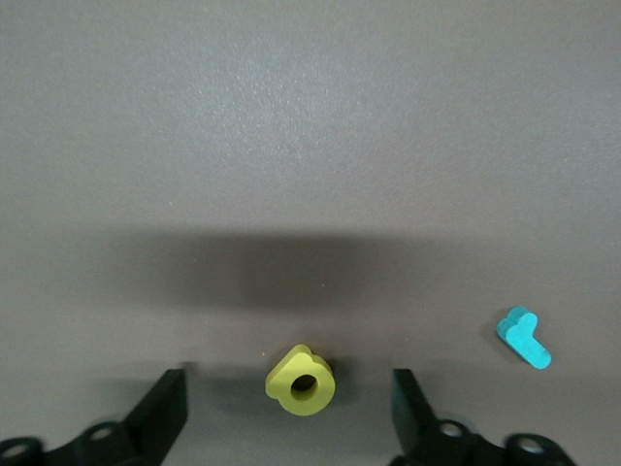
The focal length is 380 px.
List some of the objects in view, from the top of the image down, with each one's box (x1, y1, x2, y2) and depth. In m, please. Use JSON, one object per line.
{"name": "cyan plastic piece", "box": [497, 307, 551, 370], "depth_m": 0.156}
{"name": "yellow plastic ring", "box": [266, 344, 336, 416], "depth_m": 0.160}

